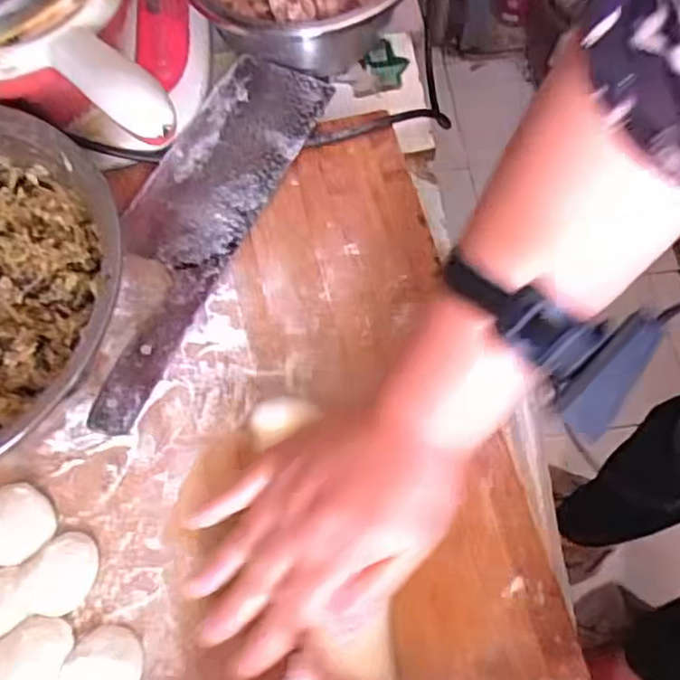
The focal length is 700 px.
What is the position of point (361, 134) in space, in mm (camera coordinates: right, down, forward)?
(16, -156, 530)

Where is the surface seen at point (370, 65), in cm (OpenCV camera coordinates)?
(2.6, -23.9, 60.6)

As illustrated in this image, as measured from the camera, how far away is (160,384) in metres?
0.457

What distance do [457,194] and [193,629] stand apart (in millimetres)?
1426

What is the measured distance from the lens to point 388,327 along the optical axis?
0.468 metres

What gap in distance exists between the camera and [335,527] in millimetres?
350

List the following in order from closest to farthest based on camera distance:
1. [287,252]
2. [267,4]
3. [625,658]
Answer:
[287,252]
[267,4]
[625,658]

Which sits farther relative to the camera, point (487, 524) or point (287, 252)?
point (287, 252)

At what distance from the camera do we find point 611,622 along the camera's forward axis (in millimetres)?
1113

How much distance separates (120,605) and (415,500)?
189 millimetres

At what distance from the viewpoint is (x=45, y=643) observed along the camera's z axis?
0.390 metres

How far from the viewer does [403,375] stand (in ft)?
1.148

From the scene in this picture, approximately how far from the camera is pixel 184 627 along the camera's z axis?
1.284 feet

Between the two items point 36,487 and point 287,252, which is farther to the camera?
point 287,252

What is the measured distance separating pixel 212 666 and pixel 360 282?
255mm

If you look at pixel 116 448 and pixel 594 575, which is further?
pixel 594 575

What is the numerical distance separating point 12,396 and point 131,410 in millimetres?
68

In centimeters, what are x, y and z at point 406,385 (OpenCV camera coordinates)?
(3.3, 2.3, 34.8)

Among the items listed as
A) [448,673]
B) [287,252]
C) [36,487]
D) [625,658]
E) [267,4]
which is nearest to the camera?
[448,673]

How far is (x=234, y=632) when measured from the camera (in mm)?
368

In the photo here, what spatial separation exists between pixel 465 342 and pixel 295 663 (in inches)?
6.90

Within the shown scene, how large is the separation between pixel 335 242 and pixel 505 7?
1.445 meters

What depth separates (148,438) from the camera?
44.6 centimetres
